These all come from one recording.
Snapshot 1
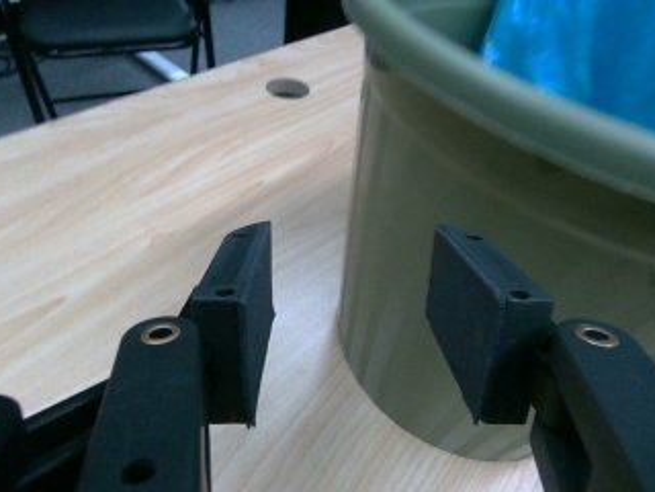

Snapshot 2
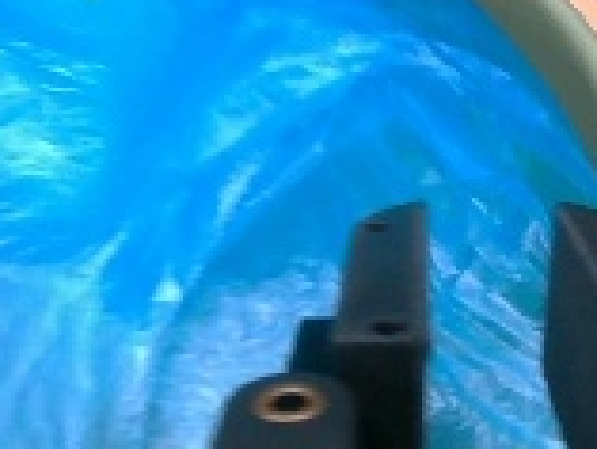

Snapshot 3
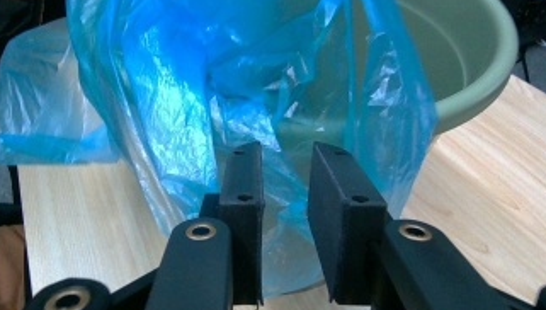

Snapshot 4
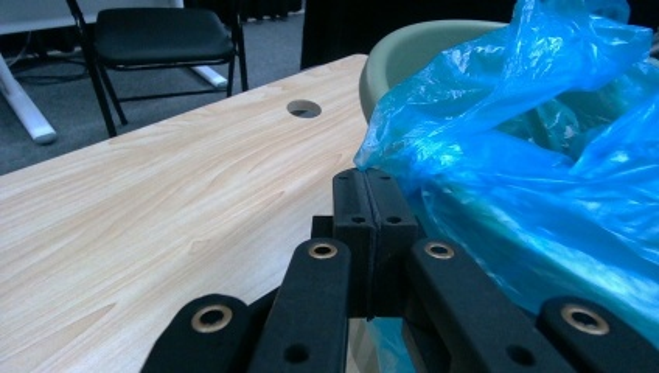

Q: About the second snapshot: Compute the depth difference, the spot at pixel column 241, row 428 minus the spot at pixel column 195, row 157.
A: -82 mm
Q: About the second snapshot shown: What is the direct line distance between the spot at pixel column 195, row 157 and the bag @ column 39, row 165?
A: 27 mm
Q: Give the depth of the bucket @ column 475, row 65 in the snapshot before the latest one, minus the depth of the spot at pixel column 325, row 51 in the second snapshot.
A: 33 mm
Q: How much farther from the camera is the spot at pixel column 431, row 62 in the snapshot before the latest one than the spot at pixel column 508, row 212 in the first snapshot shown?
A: 113 mm
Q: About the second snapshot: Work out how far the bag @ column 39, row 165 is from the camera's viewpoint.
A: 152 mm
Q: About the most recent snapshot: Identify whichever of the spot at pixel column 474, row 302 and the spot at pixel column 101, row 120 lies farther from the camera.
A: The spot at pixel column 101, row 120
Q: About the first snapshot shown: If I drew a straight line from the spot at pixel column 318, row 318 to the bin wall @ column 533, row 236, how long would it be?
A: 178 mm
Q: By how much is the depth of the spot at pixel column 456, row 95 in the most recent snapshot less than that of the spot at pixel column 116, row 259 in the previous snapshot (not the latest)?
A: 170 mm
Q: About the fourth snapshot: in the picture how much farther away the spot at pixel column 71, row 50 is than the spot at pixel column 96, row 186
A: 1338 mm
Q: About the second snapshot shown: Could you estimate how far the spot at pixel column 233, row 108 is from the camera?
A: 156 mm
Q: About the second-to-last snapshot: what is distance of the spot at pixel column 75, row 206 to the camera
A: 332 mm
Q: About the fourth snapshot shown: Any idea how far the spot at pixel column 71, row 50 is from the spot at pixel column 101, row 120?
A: 612 mm
